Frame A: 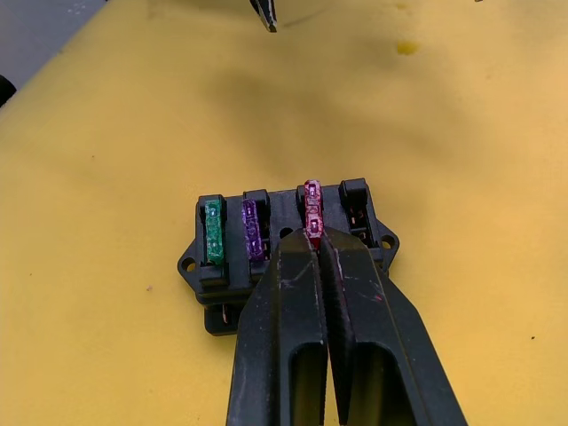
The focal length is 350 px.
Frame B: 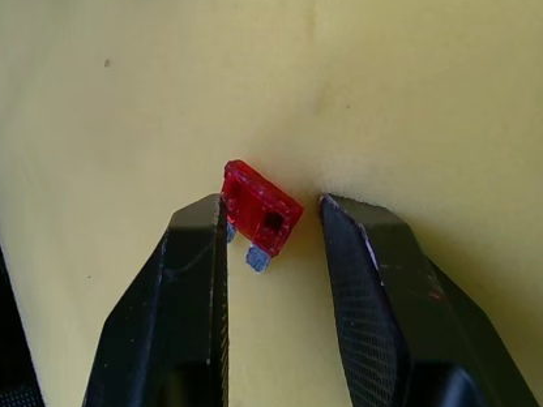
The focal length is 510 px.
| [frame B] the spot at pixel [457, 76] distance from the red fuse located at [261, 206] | 4.7 cm. |
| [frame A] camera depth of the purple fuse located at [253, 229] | 12.3 cm. |
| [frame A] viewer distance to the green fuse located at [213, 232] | 12.2 cm. |
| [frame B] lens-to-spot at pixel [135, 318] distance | 6.7 cm. |
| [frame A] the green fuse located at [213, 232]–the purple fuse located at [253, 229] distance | 1.4 cm. |
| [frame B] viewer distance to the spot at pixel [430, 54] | 8.6 cm. |
